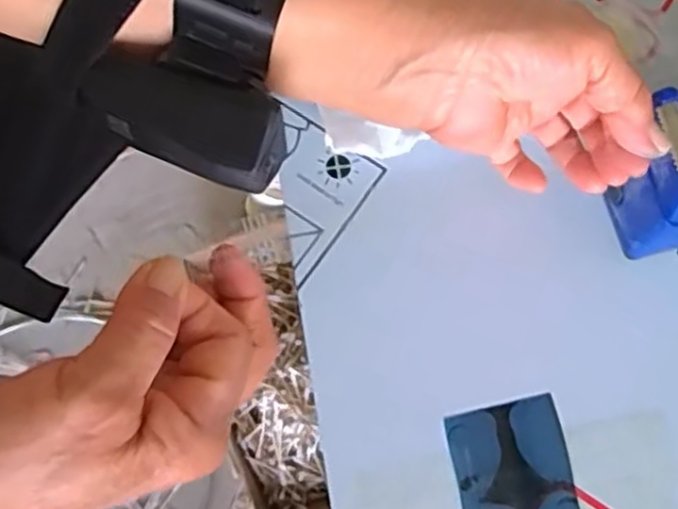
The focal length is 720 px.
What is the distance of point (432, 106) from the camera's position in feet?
0.937

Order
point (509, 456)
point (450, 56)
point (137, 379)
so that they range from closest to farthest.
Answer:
point (137, 379) < point (450, 56) < point (509, 456)

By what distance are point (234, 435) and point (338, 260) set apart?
1.396 feet

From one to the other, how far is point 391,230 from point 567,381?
0.420ft

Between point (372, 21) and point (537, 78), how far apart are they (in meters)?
0.068

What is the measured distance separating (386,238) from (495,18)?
164 mm

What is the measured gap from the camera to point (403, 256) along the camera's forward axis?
40.4 cm

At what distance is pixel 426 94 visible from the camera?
0.281 m

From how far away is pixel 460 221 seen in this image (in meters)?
0.402

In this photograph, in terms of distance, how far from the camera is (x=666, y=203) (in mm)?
316

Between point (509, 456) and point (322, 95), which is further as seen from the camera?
point (509, 456)

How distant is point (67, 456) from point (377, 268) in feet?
0.692

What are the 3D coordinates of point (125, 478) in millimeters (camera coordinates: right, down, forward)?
(-64, 69, 235)

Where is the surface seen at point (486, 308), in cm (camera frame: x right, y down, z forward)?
(8.2, 3.0, 39.0)

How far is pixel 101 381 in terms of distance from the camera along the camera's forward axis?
0.754ft

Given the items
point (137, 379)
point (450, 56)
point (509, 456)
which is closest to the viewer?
point (137, 379)

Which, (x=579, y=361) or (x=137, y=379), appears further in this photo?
(x=579, y=361)

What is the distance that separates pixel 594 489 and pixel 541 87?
0.211 metres

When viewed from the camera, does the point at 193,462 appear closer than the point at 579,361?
Yes

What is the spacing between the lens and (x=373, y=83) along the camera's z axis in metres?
0.281

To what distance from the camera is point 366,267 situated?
404 mm

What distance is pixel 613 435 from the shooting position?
360 millimetres

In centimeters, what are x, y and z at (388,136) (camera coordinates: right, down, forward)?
(2.8, -6.5, 39.4)
